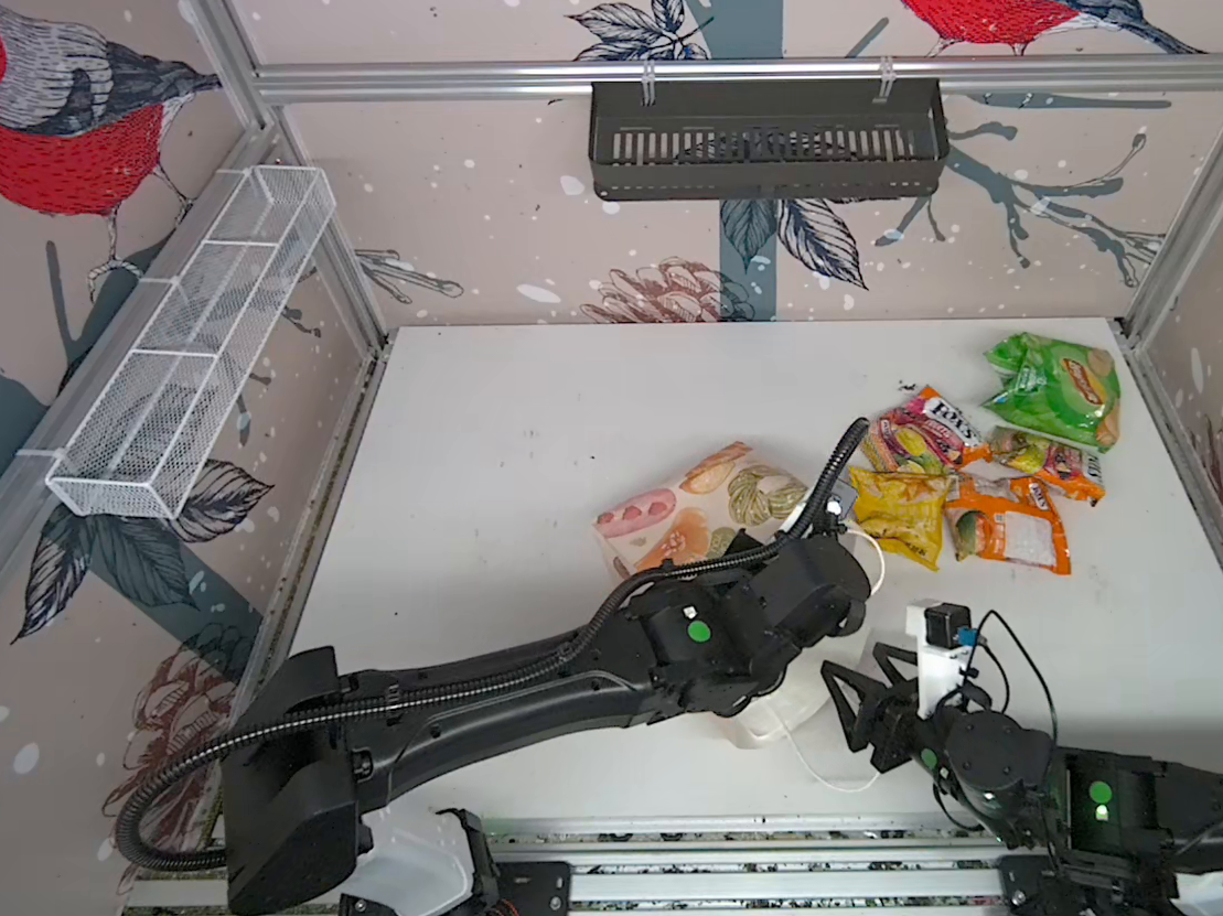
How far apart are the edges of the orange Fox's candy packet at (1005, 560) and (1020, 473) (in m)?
0.131
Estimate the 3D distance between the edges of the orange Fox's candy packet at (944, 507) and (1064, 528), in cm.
14.7
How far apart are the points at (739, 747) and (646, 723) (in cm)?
26.8
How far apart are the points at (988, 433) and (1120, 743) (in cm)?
40.9
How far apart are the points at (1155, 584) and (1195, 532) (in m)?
0.105
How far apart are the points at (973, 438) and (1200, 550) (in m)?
0.303
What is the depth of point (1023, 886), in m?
0.748
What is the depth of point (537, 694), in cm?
46.7
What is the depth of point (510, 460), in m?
1.082
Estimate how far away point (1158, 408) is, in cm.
118.8
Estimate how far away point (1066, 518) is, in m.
1.017
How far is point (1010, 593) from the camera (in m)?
0.953
